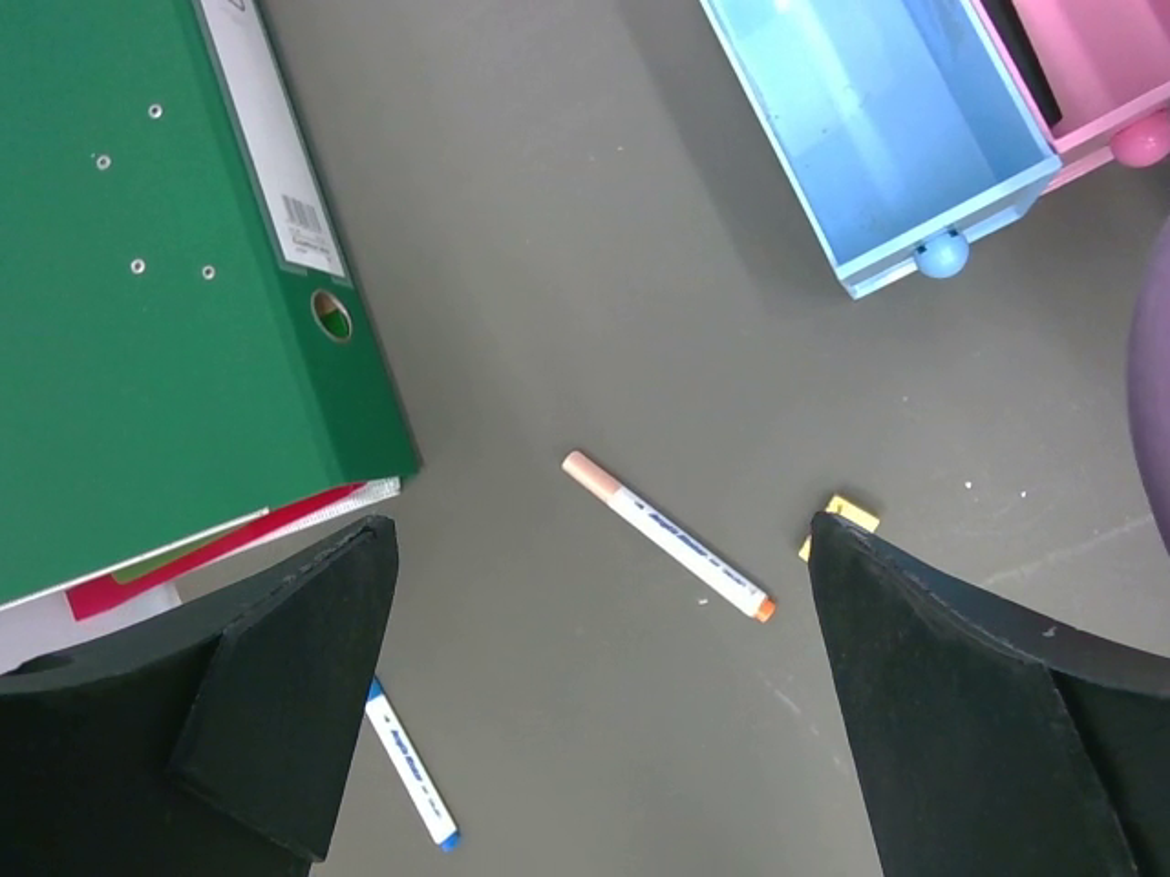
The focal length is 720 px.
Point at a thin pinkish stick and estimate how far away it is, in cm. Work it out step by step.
Location: (668, 536)
Edge pixels: (566, 456), (770, 614)
Size in the image = sqrt((770 - 566)**2 + (614 - 456)**2) = 258 px
Physical size ~ 12.4 cm
Distance = focal length * physical size / size in the image = 720 * 12.4 / 258 = 34.6 cm
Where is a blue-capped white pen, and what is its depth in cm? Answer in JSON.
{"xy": [410, 764], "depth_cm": 40.2}
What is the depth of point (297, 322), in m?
0.335
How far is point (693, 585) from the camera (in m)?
0.349
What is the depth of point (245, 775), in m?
0.088
